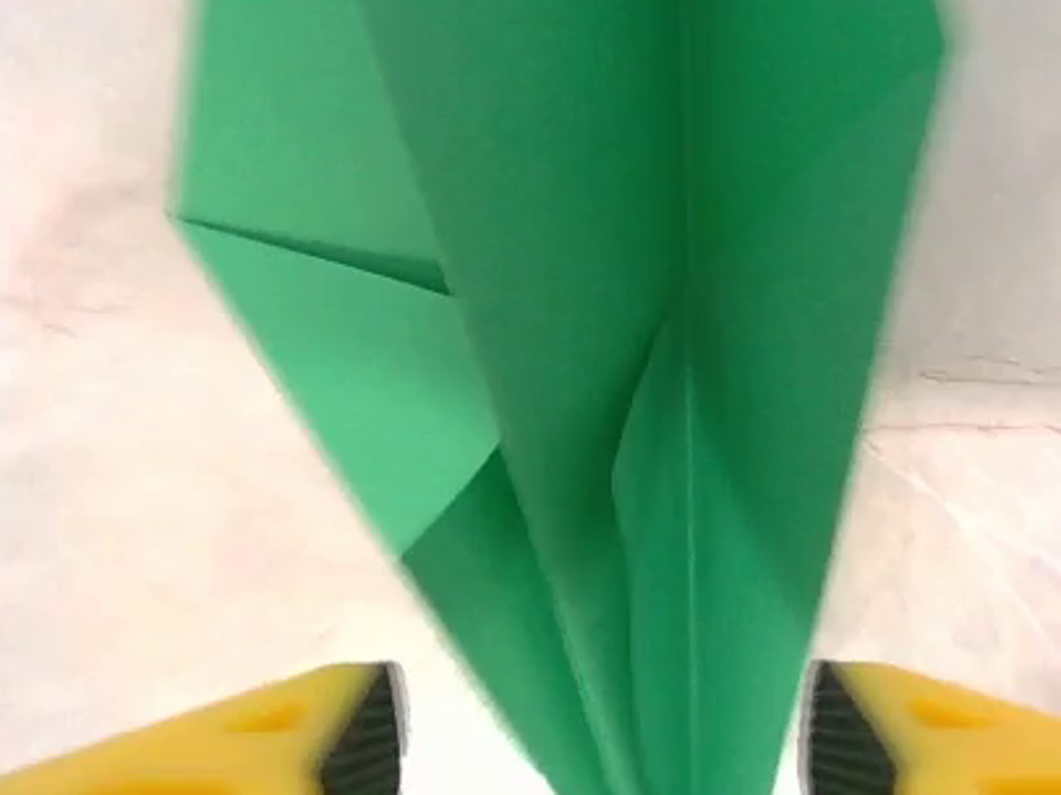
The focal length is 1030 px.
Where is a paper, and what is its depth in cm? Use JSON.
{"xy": [568, 50], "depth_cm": 11.8}
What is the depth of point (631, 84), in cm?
12.1
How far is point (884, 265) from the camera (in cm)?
12.4
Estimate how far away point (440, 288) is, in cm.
13.2
